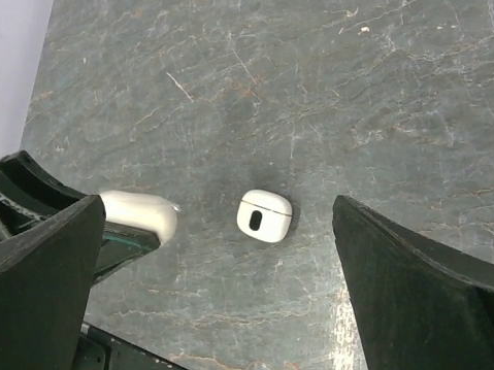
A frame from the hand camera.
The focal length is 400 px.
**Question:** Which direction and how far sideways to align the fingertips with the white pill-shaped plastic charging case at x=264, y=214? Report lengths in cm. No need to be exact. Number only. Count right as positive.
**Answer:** 4

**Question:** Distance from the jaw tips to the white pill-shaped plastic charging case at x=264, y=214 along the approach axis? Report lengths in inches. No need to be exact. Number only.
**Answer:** 4

